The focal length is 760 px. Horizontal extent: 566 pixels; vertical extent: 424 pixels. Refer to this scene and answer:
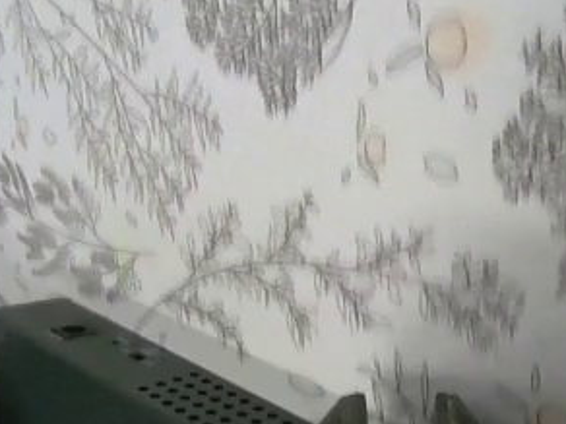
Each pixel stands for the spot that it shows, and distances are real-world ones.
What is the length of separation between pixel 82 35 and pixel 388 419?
14.0 cm

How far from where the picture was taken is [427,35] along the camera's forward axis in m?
0.144

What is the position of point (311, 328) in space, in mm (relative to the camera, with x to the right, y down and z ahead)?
(6, 26, 172)

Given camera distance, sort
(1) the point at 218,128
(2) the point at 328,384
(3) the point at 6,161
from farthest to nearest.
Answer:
(3) the point at 6,161 → (1) the point at 218,128 → (2) the point at 328,384

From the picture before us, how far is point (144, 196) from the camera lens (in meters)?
0.215

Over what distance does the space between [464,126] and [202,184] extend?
0.078m

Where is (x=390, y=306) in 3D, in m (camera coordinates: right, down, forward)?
(0.022, 0.019, 0.154)

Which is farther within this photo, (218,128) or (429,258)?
(218,128)

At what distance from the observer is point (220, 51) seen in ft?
0.615

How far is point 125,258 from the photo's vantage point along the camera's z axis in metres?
0.225

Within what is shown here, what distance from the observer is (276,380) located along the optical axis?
182mm

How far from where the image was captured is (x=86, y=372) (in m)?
0.196

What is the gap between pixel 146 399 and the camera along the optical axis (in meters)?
0.181

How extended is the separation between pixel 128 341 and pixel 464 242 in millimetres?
108

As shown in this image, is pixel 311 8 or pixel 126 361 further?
pixel 126 361

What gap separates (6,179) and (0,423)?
0.273ft

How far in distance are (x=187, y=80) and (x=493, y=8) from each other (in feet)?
0.285

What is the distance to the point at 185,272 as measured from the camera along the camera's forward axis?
205 millimetres

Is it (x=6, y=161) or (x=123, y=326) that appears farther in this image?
(x=6, y=161)

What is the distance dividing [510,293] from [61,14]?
0.162 meters

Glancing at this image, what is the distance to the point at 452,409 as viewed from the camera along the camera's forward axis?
0.410 feet

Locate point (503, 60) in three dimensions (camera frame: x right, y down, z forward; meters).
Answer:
(0.038, -0.026, 0.132)

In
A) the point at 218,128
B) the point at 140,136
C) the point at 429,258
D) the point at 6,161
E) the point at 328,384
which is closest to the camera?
the point at 429,258
